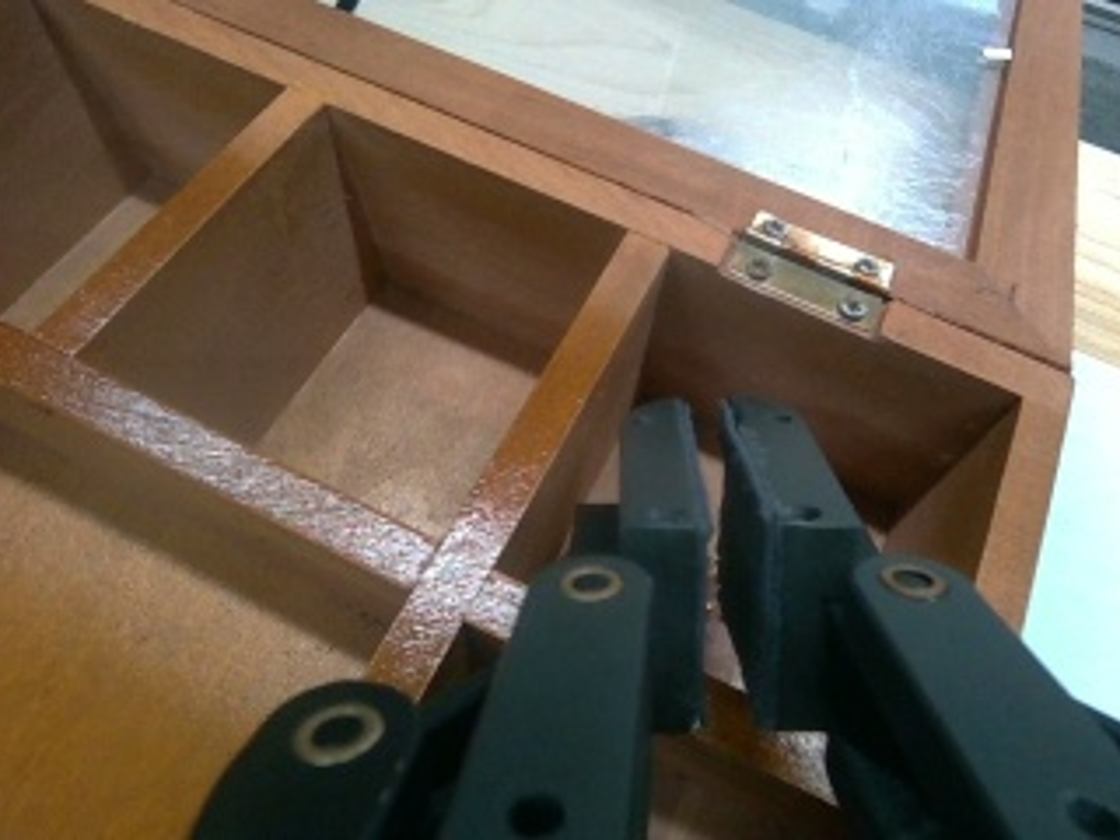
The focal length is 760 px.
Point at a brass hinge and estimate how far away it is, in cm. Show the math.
Location: (789, 260)
Endpoints: (737, 241), (887, 301)
Apparent span = √((887 - 737)² + (301 - 241)²) = 162 px
Actual span ≈ 2.5 cm
Depth = focal length × actual span / apparent span = 760 × 2.5 / 162 = 11.7 cm
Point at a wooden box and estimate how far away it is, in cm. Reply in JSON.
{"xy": [299, 306], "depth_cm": 14.2}
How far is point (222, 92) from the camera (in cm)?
13.5
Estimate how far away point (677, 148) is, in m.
0.13
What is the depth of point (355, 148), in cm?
13.1
